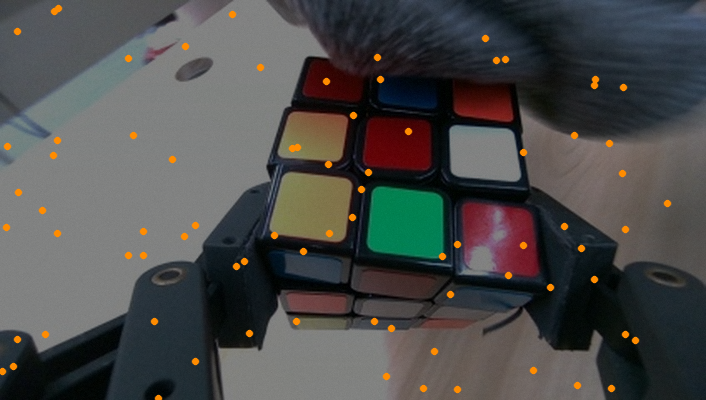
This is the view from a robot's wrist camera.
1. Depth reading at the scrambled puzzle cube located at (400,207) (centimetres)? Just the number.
7.9
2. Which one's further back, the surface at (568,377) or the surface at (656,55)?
surface at (568,377)
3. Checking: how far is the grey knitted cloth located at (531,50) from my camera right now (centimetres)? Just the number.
9.8
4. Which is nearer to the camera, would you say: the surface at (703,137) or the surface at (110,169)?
surface at (703,137)
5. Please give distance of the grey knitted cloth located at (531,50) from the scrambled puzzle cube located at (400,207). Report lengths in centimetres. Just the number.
6.0
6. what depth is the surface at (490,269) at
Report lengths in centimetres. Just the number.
7.4
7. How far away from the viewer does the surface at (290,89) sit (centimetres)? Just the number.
34.0
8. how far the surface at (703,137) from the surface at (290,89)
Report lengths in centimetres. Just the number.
30.3
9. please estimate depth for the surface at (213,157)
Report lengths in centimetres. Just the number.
30.1
